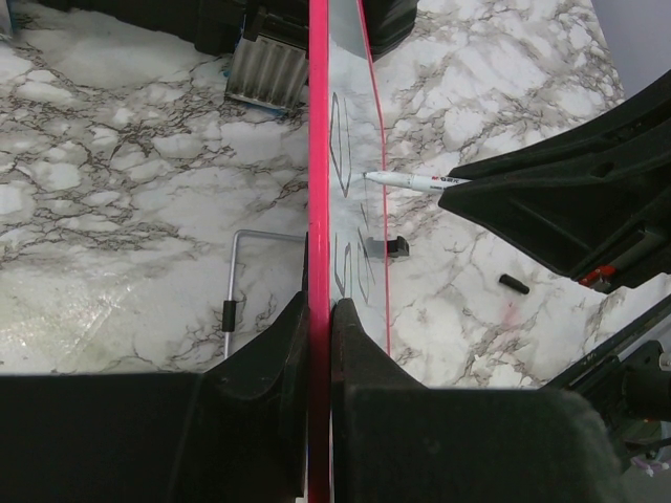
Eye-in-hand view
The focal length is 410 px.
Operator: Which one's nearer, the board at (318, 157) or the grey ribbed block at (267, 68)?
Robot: The board.
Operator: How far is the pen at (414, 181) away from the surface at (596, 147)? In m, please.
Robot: 0.089m.
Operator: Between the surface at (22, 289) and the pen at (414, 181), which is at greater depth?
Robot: The surface at (22, 289).
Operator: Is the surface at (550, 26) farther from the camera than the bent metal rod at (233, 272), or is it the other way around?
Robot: The surface at (550, 26).
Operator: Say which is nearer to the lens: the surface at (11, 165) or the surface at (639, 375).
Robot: The surface at (11, 165).
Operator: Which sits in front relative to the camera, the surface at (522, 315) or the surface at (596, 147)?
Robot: The surface at (596, 147).
